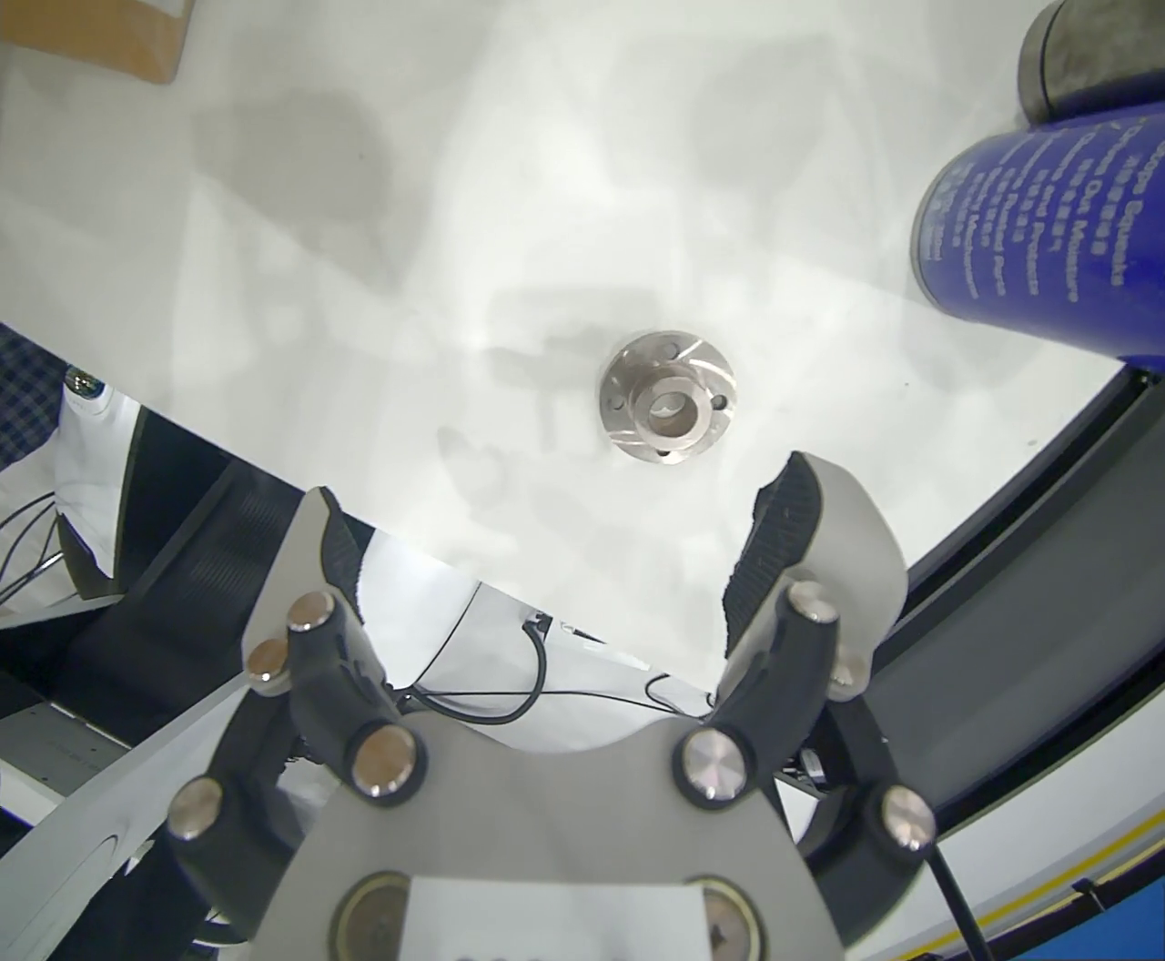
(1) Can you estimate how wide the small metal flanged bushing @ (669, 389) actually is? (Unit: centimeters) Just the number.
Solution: 5.7
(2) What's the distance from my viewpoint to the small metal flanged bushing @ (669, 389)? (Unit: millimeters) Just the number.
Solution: 175
